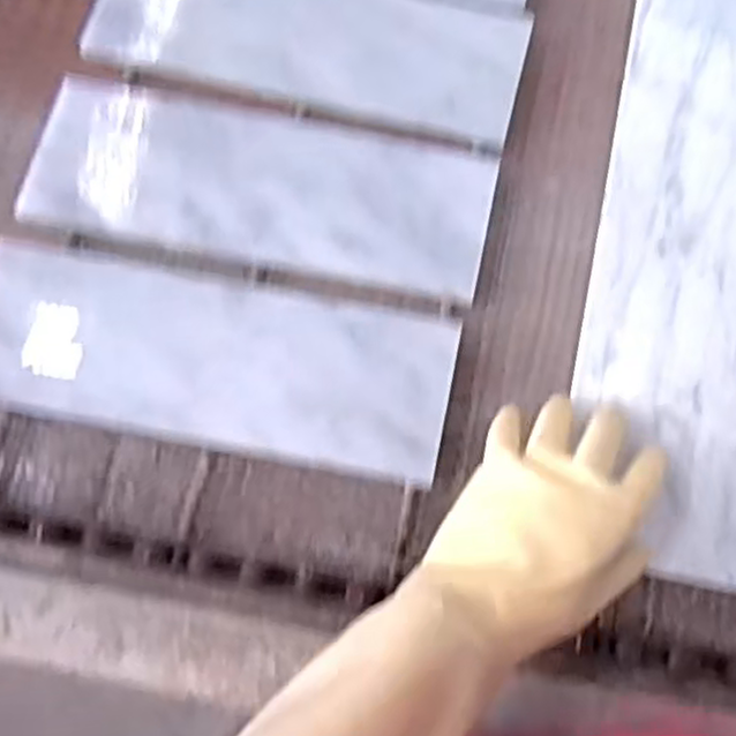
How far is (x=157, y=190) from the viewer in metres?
0.587

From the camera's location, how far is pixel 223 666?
0.512 metres

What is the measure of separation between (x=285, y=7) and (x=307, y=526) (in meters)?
0.370

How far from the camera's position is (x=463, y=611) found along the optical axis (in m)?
0.391

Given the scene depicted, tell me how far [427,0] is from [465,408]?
30.4 cm

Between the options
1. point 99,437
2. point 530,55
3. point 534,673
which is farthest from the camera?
point 530,55

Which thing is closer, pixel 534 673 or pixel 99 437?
pixel 534 673

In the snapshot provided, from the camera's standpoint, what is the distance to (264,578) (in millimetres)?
514

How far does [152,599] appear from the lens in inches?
20.48

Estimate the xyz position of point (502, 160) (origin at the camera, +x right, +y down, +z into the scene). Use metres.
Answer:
(0.096, -0.146, 0.582)

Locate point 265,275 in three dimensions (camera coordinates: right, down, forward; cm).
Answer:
(-6.4, -6.2, 57.1)

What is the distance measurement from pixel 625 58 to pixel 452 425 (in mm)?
300

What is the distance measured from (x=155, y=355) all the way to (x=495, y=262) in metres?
0.228

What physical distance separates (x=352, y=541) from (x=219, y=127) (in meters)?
0.296

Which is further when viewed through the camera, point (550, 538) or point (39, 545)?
point (39, 545)

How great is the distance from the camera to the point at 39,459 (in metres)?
0.561

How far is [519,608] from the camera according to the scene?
39.8 centimetres

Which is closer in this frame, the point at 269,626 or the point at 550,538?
the point at 550,538

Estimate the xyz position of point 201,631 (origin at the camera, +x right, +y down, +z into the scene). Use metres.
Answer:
(-0.093, 0.151, 0.517)

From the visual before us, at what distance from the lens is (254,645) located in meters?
0.513

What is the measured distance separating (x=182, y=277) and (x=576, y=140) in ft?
0.944

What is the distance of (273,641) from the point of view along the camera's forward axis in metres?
0.514

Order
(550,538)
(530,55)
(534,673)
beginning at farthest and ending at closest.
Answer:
1. (530,55)
2. (534,673)
3. (550,538)
